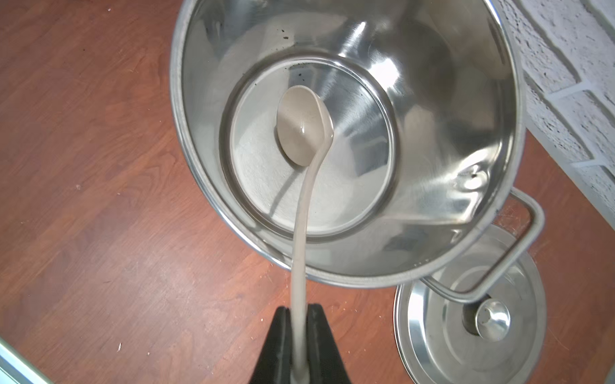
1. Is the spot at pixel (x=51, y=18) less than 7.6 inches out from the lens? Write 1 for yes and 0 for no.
0
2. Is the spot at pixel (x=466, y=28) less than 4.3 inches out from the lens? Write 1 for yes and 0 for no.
0
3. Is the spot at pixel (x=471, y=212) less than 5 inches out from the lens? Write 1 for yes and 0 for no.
0
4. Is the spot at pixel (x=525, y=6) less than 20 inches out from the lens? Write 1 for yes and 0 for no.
1
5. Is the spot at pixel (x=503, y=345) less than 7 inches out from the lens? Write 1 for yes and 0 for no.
0
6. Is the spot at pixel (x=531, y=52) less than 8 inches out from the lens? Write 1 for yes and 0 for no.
0
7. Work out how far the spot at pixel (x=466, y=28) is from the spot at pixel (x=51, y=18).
around 18.4 inches
